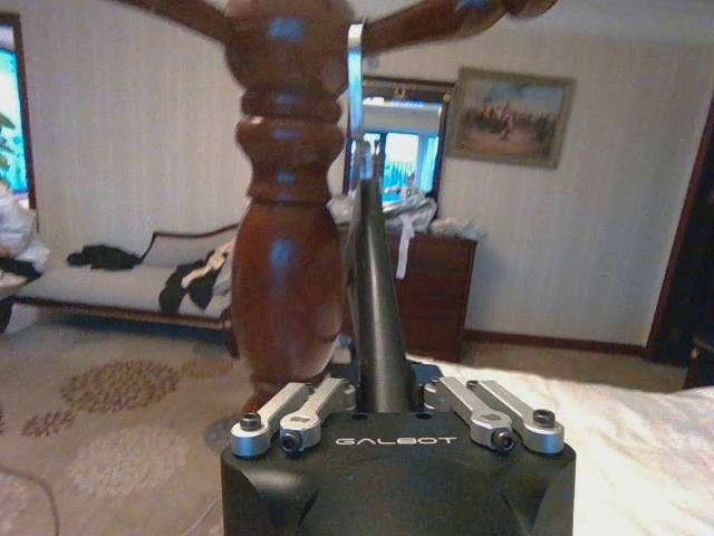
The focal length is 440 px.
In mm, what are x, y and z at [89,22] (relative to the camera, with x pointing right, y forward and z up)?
(-1917, 3101, 1786)

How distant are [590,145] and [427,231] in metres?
1.395

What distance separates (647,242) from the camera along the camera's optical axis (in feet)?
10.887

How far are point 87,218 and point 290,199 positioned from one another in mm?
3802

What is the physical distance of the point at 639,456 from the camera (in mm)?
1141

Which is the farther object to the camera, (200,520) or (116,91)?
(116,91)

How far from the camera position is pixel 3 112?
332.8cm

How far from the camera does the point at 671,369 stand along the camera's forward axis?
3314 millimetres

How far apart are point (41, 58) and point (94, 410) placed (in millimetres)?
2655

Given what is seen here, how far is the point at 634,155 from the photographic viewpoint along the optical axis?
10.419ft

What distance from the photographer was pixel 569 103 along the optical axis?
310.6cm

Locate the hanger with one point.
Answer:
[285,257]

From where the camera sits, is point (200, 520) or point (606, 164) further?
point (606, 164)

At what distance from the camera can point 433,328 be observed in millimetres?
3029

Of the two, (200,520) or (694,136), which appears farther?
(694,136)

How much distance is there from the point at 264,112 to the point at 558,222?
3424 mm

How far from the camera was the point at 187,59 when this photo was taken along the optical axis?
10.294 feet

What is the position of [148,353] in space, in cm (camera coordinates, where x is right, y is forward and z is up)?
(-134.8, 280.7, -51.0)
